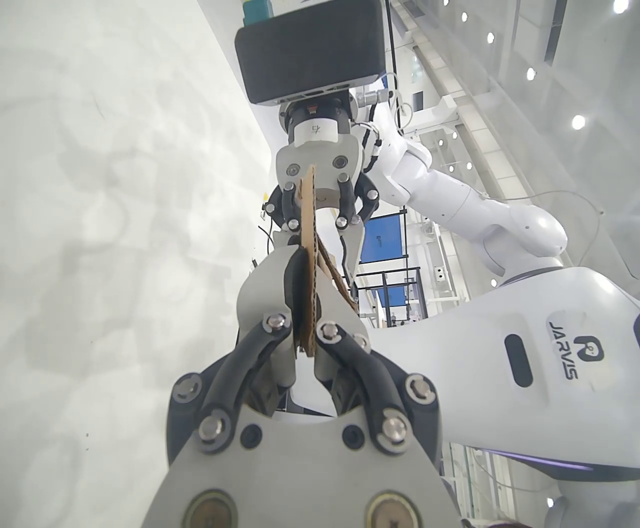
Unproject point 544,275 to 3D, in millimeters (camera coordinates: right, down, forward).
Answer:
(372, 11, 351)

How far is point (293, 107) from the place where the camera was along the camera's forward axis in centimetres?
19.8

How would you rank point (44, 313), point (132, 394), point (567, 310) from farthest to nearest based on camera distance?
point (567, 310), point (132, 394), point (44, 313)

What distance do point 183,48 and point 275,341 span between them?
0.470 metres

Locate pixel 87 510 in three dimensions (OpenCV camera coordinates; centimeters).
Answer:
(-17.3, 19.2, 16.1)

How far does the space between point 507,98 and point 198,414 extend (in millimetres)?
6190

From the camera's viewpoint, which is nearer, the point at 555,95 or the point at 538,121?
the point at 555,95

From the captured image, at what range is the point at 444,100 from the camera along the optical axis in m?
4.847

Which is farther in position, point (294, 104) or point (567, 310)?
point (567, 310)

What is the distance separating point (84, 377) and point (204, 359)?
142mm

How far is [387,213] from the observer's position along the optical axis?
3846 mm

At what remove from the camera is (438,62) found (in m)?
4.995

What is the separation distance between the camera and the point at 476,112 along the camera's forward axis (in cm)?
463.7

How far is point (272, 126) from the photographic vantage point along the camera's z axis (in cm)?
215.8

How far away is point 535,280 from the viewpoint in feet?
1.154

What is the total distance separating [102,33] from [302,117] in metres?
0.243

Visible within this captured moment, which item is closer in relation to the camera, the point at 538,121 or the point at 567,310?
the point at 567,310

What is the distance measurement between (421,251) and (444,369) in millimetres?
5349

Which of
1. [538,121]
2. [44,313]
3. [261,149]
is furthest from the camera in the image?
[538,121]

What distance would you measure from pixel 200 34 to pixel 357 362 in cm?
55.9

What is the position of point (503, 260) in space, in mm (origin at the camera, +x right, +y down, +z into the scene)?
(394, -16, 459)

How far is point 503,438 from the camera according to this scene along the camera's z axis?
308 millimetres

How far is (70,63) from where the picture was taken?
0.625ft
